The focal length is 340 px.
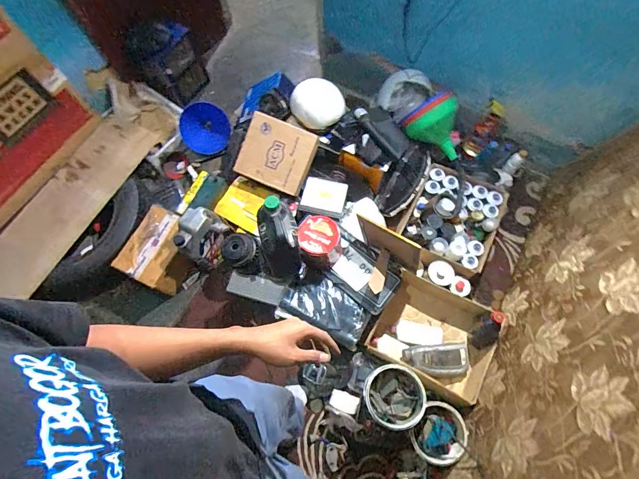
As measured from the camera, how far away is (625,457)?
24.63 inches

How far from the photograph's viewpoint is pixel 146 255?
4.532ft

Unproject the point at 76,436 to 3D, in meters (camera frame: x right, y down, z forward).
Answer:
(-0.156, 0.127, 0.217)

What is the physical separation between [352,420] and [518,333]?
66.5 centimetres

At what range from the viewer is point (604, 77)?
1200 millimetres

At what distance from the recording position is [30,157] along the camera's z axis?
4.831ft

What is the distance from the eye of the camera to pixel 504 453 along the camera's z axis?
3.084ft

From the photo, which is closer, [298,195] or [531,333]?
[531,333]

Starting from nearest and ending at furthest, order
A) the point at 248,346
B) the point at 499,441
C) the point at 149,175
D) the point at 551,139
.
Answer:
the point at 248,346 → the point at 499,441 → the point at 551,139 → the point at 149,175

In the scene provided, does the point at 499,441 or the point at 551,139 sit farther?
the point at 551,139

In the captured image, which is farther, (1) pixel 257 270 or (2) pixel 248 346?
(1) pixel 257 270

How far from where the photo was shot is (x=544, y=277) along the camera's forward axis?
3.807 feet

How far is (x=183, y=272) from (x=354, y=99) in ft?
4.112

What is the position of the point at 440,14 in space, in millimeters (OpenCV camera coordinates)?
(463, -858, 1287)

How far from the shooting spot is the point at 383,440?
47.95 inches

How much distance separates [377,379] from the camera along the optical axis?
1.133m

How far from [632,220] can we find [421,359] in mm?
768

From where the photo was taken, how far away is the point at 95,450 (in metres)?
0.222

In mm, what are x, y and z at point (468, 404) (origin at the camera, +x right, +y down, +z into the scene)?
(517, 573, 1172)

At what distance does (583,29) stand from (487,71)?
30.8cm

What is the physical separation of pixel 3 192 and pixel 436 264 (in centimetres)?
185.6

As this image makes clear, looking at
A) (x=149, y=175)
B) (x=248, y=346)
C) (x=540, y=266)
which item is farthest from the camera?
(x=149, y=175)

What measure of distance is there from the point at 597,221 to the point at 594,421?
63.3 centimetres
